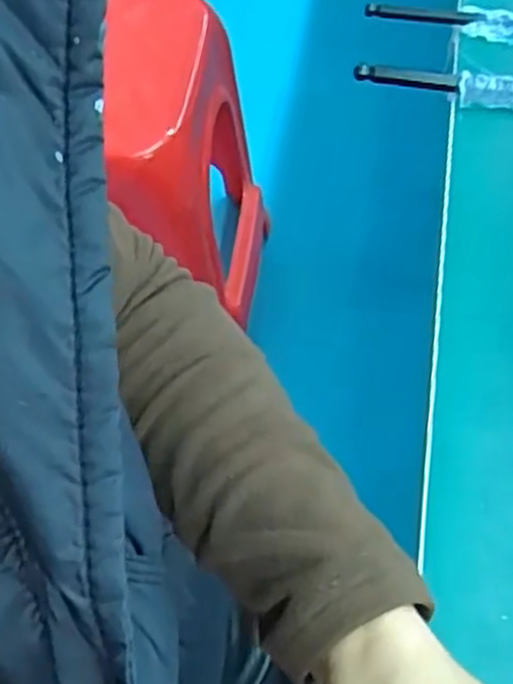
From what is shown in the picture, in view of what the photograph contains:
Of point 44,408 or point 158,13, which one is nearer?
point 44,408

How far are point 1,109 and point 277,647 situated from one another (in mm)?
192

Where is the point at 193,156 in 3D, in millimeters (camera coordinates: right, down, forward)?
(-92, -269, 1125)

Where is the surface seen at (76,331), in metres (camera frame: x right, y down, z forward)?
(-0.030, -0.002, 0.127)

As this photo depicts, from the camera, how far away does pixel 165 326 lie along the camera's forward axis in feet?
1.06

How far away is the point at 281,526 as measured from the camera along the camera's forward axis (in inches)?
10.29

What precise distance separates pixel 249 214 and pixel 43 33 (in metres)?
1.15

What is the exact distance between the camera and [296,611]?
0.790ft

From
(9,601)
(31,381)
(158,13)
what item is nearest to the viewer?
(31,381)

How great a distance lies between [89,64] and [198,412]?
0.592 ft

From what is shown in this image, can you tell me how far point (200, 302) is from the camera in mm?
334

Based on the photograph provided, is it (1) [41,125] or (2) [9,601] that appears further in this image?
(2) [9,601]

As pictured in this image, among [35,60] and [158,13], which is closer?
[35,60]

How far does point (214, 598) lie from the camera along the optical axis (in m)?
0.40

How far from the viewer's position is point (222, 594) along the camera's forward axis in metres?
0.41

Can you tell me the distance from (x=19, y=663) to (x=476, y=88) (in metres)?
0.44

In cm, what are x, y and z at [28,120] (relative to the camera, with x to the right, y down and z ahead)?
(-3.8, -3.7, 13.0)

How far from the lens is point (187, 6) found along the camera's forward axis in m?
0.97

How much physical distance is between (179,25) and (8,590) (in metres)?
0.95

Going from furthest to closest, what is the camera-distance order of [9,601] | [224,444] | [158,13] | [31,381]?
[158,13] > [224,444] > [9,601] > [31,381]

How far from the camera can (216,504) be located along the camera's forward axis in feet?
0.91

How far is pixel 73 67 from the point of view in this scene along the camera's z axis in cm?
13.5

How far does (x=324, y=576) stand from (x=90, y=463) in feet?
0.44
